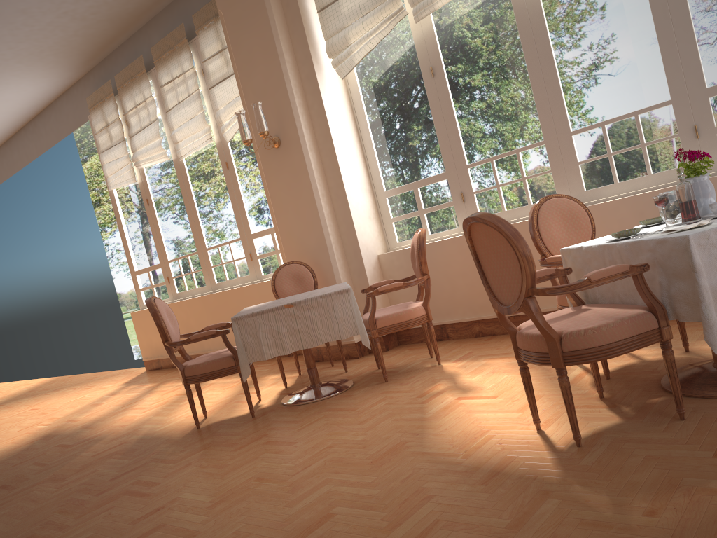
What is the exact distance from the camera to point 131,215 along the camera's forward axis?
315 inches

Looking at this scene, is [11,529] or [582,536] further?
[11,529]

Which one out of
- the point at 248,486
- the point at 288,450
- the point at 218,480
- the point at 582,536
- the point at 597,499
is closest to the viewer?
the point at 582,536

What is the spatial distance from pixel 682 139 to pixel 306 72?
2.90m

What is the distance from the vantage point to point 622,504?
181 cm

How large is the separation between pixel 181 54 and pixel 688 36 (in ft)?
16.3

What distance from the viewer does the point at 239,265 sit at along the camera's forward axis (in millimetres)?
6804

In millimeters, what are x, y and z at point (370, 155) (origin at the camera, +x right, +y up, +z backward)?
(105, 1043, -5336)

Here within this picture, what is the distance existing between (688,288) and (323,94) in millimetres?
3627

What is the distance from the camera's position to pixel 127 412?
5.46 meters

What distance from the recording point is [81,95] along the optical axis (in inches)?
330

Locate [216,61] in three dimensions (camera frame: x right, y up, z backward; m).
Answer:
(-1.45, 2.18, -6.31)

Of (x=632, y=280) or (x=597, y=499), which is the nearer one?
(x=597, y=499)

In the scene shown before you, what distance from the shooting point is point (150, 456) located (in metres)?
3.73

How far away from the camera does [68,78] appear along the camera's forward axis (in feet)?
26.9

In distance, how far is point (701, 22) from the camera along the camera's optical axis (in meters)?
3.62

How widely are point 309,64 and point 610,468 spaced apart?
160 inches

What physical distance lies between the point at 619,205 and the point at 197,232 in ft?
15.6

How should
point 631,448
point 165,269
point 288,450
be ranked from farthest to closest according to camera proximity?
1. point 165,269
2. point 288,450
3. point 631,448

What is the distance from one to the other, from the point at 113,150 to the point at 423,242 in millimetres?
5290

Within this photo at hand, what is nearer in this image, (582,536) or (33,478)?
(582,536)

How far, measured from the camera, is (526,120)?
441 cm

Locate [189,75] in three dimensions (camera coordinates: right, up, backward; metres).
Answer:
(-1.80, 2.15, -6.62)
